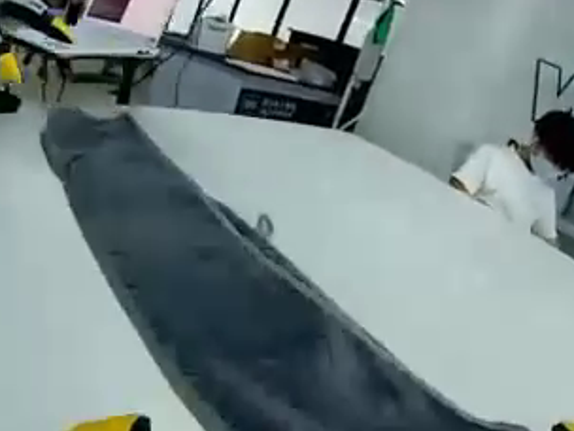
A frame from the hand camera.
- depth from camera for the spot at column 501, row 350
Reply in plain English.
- It's roughly 38 cm from the lens.
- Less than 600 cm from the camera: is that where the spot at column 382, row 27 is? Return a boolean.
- True
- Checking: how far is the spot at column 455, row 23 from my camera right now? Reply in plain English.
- That's 280 cm.
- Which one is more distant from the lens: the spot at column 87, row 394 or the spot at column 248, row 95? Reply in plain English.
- The spot at column 248, row 95.
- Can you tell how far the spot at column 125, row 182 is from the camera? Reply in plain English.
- Its depth is about 43 cm.
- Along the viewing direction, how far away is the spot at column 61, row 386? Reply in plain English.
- Maybe 20 cm.
